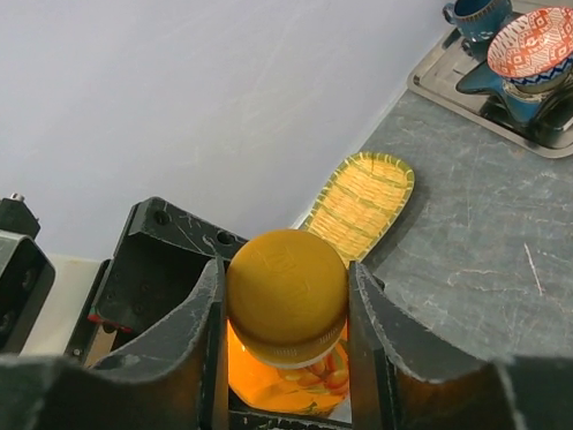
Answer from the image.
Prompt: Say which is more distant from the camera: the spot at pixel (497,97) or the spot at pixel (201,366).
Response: Probably the spot at pixel (497,97).

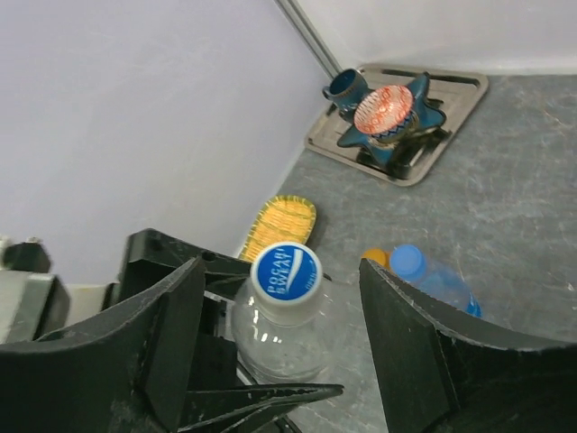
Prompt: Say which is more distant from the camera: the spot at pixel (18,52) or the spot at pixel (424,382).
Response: Probably the spot at pixel (18,52).

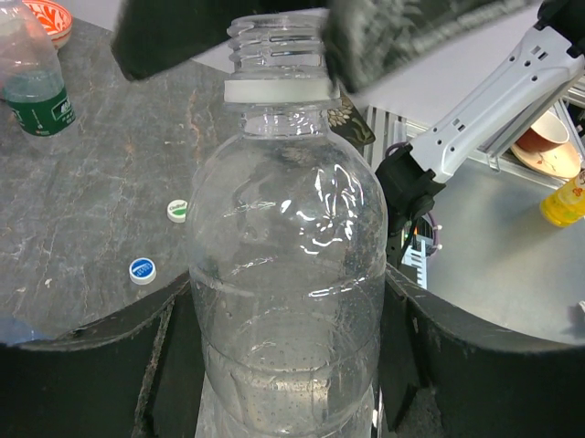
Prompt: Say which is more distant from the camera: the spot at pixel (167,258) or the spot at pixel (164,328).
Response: Probably the spot at pixel (167,258).

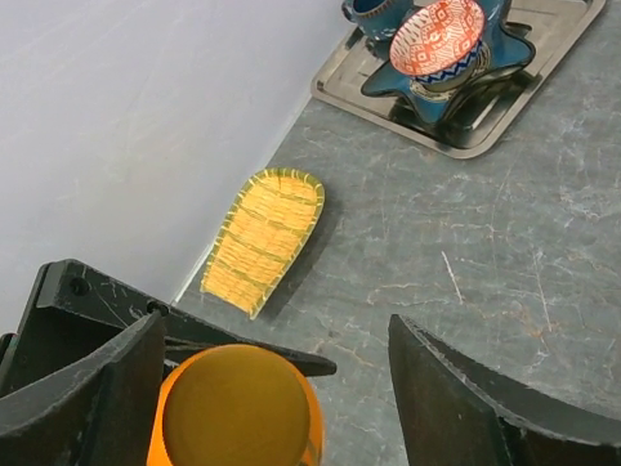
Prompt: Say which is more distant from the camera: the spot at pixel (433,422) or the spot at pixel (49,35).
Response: Probably the spot at pixel (49,35).

